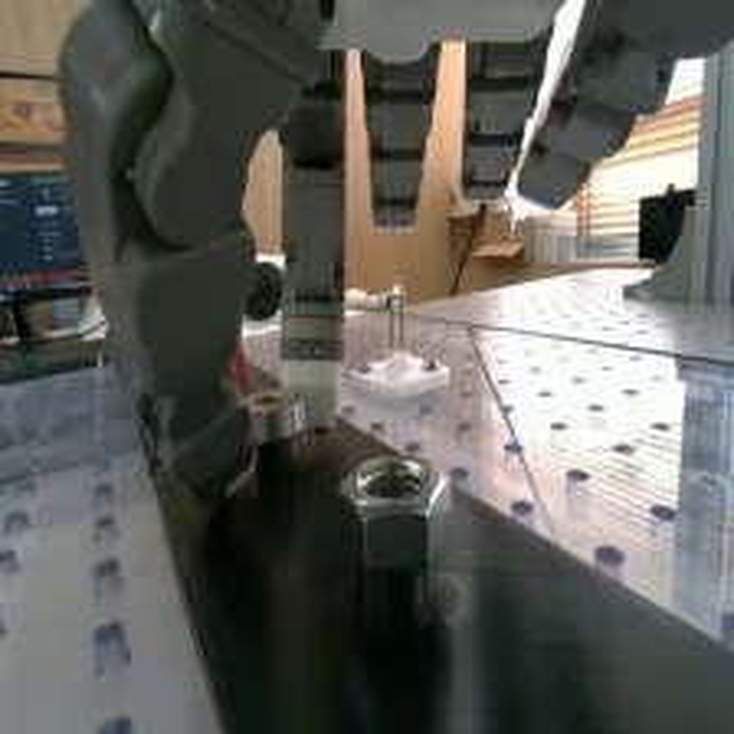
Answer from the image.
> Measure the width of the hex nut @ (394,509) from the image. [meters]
Around 0.019 m, I'd say.
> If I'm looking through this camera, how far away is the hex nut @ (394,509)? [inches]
Estimated at 3.0 in.
